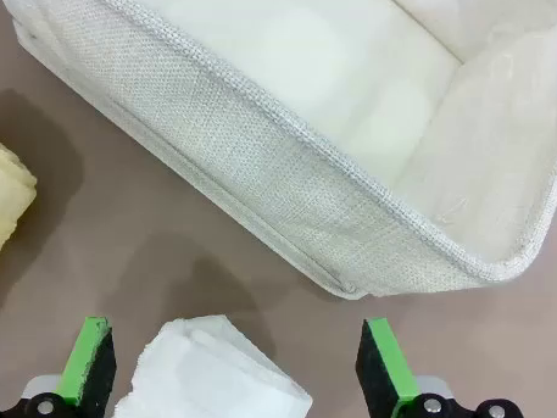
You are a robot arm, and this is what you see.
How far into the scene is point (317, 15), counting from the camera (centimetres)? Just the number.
27.7
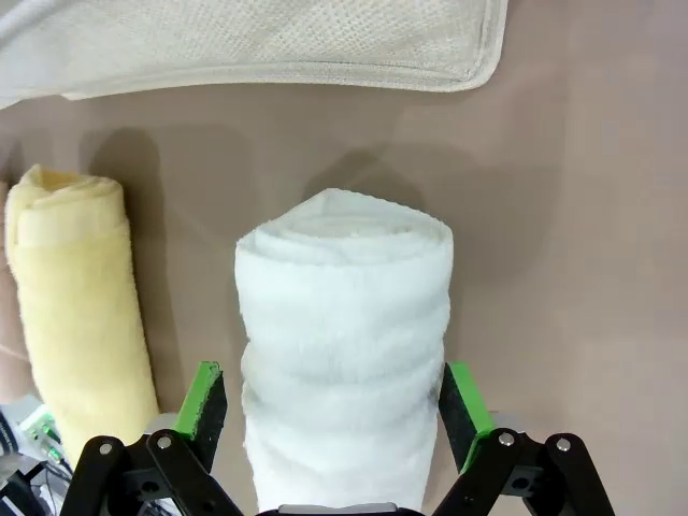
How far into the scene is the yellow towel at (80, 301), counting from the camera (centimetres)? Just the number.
17.2
